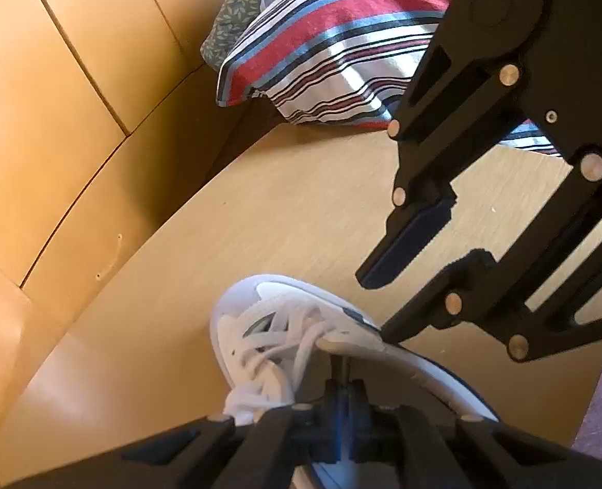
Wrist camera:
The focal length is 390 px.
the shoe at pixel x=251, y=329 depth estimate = 21.1 cm.
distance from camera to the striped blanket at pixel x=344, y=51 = 41.9 cm.
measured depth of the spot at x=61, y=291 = 56.5 cm.
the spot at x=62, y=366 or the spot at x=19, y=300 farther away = The spot at x=19, y=300.
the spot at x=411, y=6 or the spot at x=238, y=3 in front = The spot at x=411, y=6.
